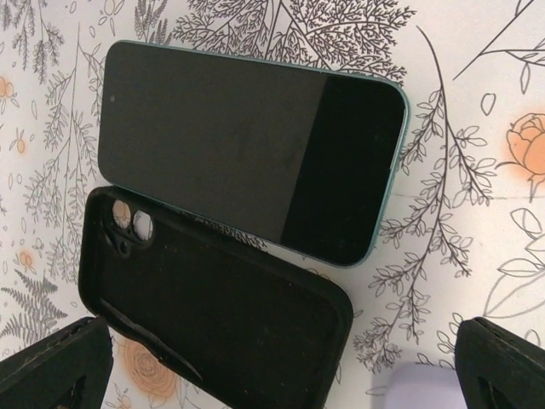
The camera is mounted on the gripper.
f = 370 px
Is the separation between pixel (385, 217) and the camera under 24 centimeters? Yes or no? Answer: yes
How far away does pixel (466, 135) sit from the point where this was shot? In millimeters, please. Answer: 123 millimeters
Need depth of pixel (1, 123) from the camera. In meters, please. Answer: 0.250 meters
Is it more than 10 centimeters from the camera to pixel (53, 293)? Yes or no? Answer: yes
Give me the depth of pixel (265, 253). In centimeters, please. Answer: 16.3 centimeters
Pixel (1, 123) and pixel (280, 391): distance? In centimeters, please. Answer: 24.9 centimeters
